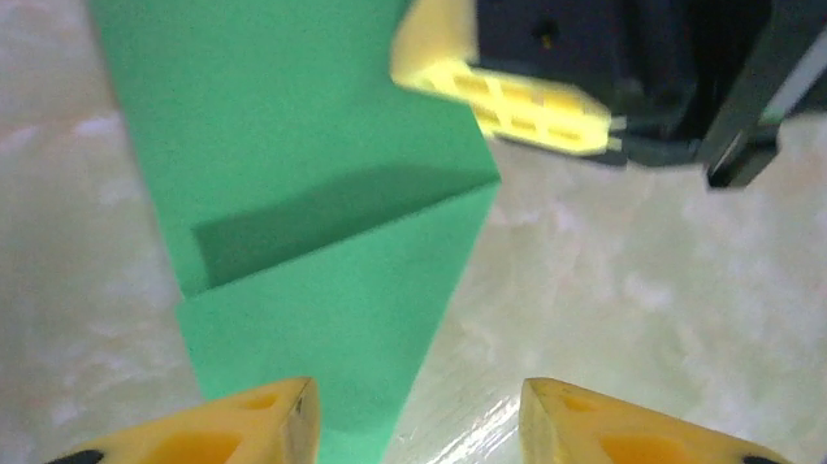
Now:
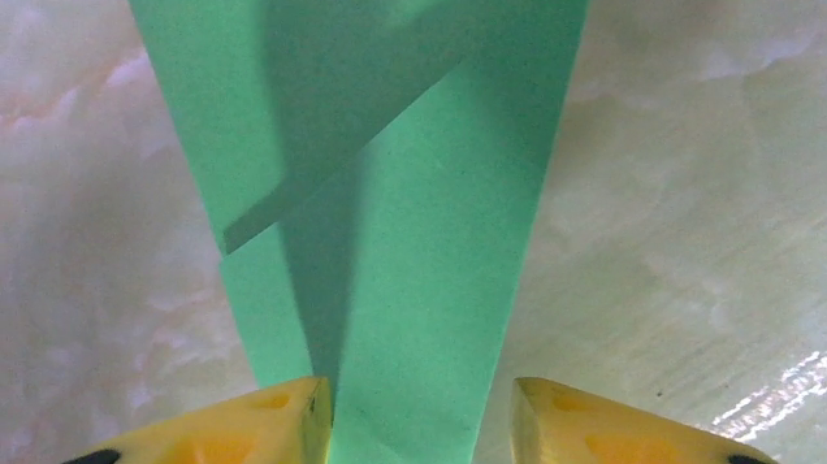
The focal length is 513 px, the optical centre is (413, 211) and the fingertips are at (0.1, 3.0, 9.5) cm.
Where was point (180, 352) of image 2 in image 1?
[116, 373]
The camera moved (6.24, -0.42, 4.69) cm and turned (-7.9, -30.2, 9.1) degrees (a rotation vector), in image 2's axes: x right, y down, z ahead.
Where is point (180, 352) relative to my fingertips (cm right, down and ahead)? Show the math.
Match in image 1: (116, 373)
Lens distortion: small
Without the rotation = (116, 373) rotated by (7.9, 30.2, -9.1) degrees = (436, 300)
Disparity in x = 436 - 180 = 256 px
Pixels from centre = 436 - 413 = 23 px
Depth = (focal length × move right - pixels from centre × move ahead) / disparity = (513 × 6.24 - 23 × 4.69) / 256 = (3201.12 - 107.87) / 256 = 3093.25 / 256 = 12.1 cm
Right of the camera = (x - centre x) × depth / focal length = (180 - 413) × 12.1 / 513 = -5.5 cm
Down from the camera = (y - centre y) × depth / focal length = (352 - 211) × 12.1 / 513 = 3.3 cm
Offset = (right, down, depth) - fingertips = (-5.5, 3.3, 12.1) - (0.1, 3.0, 9.5) = (-5.6, 0.3, 2.6) cm
If I closed now, would that point be between the fingertips? no
